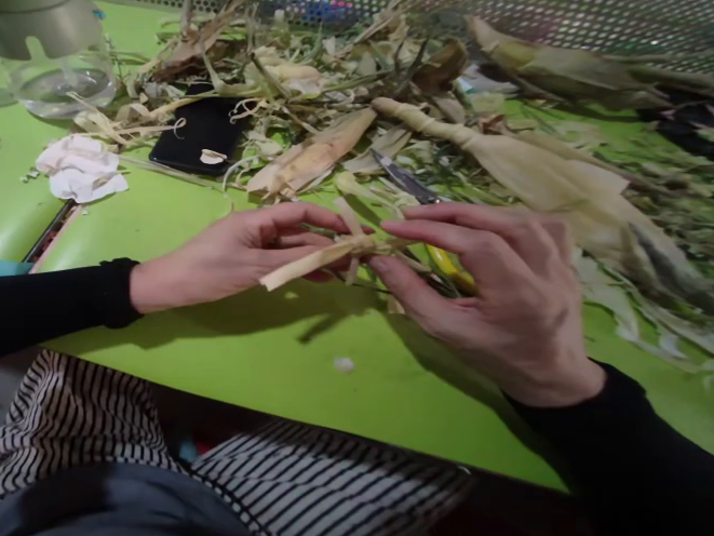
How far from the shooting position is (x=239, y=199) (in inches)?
11.93

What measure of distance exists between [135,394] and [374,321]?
34.9 cm

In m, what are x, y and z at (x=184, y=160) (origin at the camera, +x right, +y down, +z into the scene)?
(-0.144, -0.131, 0.285)

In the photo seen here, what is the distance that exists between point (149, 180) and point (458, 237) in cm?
23.4

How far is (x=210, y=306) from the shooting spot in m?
0.253

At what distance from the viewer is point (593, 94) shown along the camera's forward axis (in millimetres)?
534

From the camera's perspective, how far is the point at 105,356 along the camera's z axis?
20.8 cm

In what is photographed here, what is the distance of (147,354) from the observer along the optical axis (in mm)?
221

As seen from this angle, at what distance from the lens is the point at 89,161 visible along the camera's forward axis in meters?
0.231

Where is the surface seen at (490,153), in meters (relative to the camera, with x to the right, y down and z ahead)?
(0.117, -0.146, 0.405)

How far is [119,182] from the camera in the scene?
0.817 feet

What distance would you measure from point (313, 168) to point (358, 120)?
8.5 centimetres

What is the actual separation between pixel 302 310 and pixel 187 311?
3.49 inches

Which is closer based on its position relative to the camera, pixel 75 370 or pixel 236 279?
pixel 236 279

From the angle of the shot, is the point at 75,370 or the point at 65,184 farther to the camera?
the point at 75,370

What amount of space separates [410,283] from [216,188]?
0.181m

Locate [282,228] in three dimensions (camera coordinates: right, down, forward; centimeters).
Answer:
(-4.0, -3.0, 22.3)

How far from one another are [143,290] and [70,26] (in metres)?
0.295

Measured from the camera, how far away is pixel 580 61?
496 millimetres

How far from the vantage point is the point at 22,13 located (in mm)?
140
